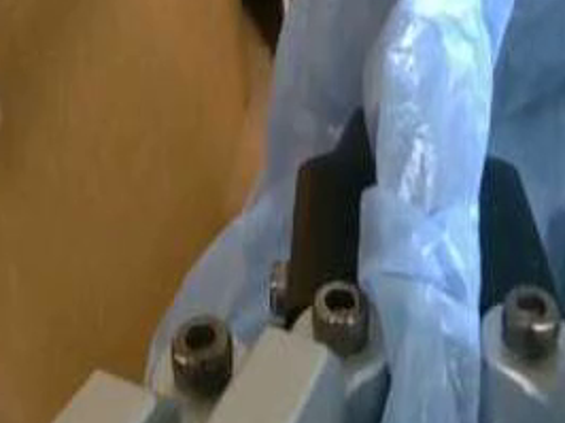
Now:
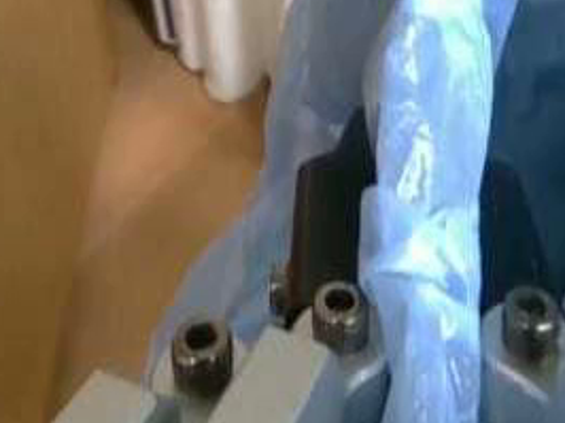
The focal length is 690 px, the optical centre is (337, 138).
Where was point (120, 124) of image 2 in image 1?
[248, 143]
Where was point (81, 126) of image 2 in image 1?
[218, 141]
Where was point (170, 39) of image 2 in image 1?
hidden
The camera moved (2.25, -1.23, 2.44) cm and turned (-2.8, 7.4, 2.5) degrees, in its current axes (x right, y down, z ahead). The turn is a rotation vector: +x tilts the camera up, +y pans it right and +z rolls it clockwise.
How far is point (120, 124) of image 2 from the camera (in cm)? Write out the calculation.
Match in image 1: (248, 143)
Lens distortion: small
Without the rotation = (248, 143) rotated by (2.8, -7.4, -2.5) degrees = (155, 115)
Parallax in x = 155 - 120 = 35 px
Pixels from centre = 155 - 337 = -182 px
Depth = (focal length · move right - pixels from centre · move ahead) / parallax = (690 · 2.25 - (-182) · 2.44) / 35 = (1552.5 - (-444.08)) / 35 = 1996.58 / 35 = 57.0 cm
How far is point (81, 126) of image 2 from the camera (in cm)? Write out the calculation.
Match in image 1: (218, 141)
Lens distortion: small
Without the rotation = (218, 141) rotated by (2.8, -7.4, -2.5) degrees = (123, 114)
Parallax in x = 123 - 81 = 42 px
Pixels from centre = 123 - 337 = -214 px
Depth = (focal length · move right - pixels from centre · move ahead) / parallax = (690 · 2.25 - (-214) · 2.44) / 42 = (1552.5 - (-522.16)) / 42 = 2074.66 / 42 = 49.4 cm
